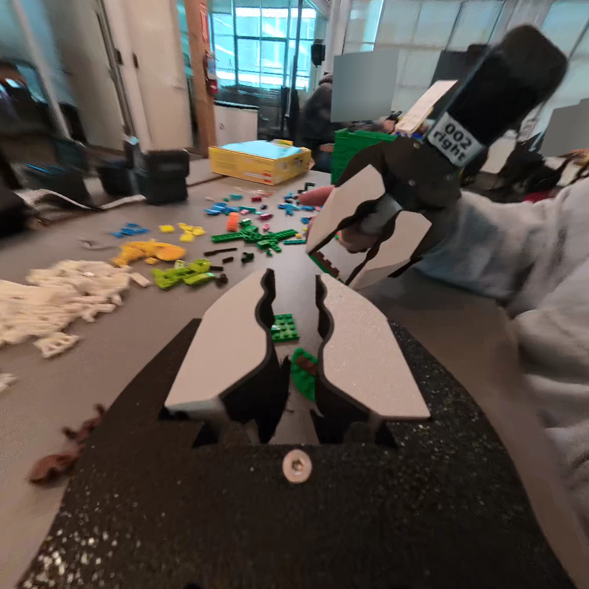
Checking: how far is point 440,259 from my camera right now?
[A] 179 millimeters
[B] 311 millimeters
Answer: B
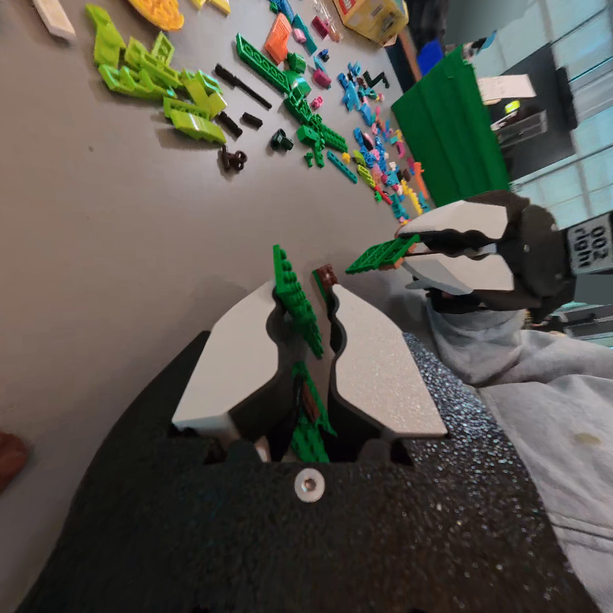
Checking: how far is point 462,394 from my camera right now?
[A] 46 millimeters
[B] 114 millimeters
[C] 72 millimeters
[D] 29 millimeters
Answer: C
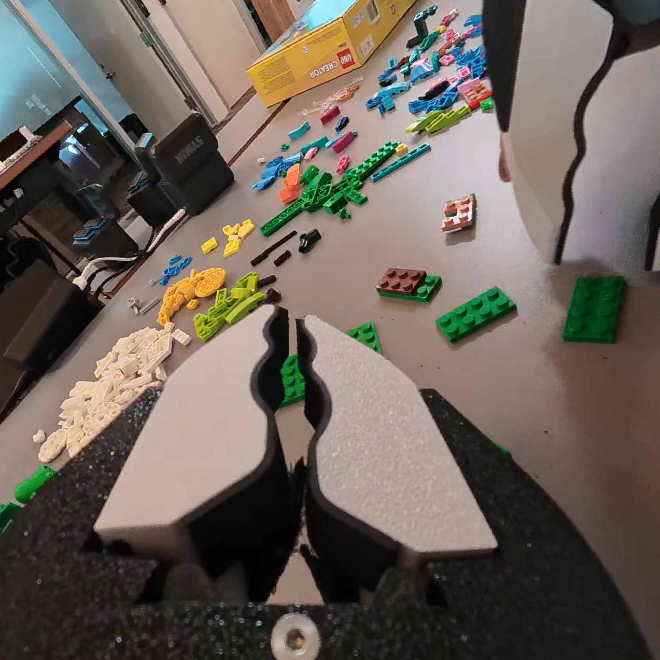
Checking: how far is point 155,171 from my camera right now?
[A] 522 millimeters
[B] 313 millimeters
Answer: A
